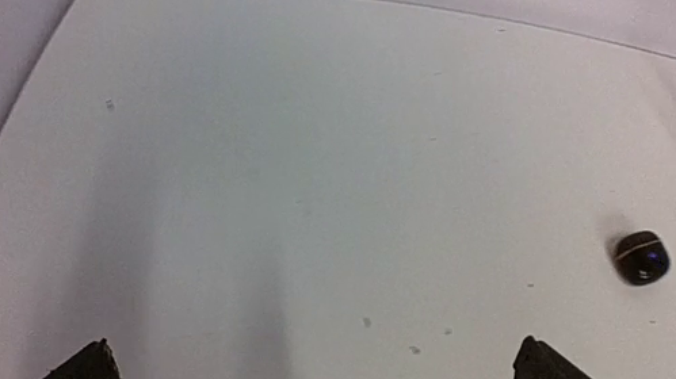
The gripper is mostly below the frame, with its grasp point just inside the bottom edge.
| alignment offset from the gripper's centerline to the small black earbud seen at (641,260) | 25.8 cm right; 13.0 cm down |
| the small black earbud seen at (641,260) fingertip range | 33.4 cm |
